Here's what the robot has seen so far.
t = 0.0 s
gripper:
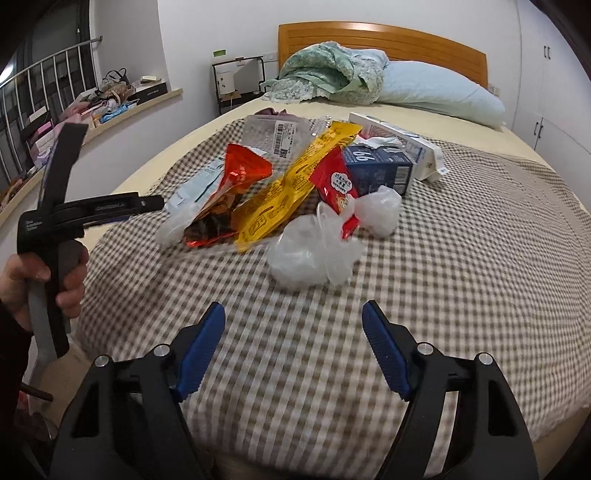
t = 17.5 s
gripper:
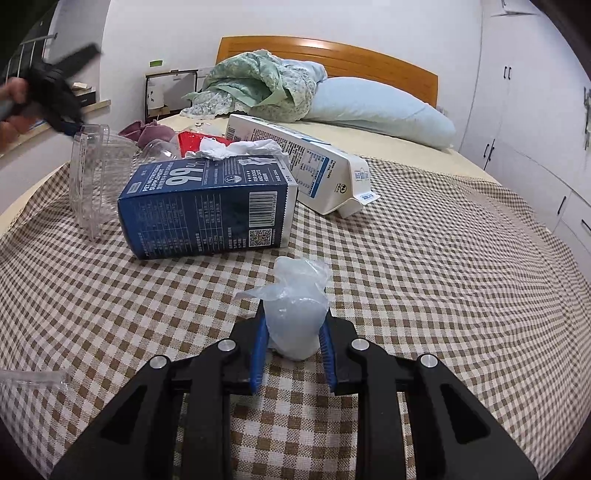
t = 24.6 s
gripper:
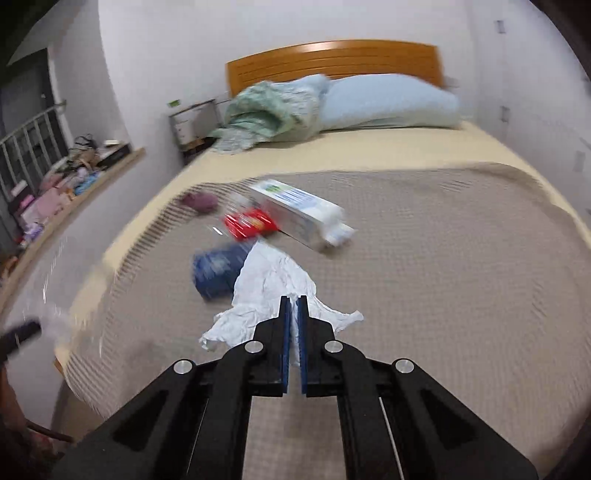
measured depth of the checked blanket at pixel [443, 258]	35.8 centimetres
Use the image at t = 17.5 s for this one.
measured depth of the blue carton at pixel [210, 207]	15.2 centimetres
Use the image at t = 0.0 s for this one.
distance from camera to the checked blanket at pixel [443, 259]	23.5 centimetres
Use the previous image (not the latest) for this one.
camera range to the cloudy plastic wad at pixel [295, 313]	10.4 centimetres
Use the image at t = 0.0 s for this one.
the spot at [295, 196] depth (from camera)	26.1 centimetres
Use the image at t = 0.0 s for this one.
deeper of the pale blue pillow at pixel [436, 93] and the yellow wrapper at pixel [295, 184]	the pale blue pillow
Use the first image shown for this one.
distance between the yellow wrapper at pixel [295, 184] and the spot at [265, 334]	17.3 centimetres
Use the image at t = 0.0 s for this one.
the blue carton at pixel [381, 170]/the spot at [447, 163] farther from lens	the spot at [447, 163]
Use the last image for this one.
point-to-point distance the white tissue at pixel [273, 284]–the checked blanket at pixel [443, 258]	36.1 centimetres
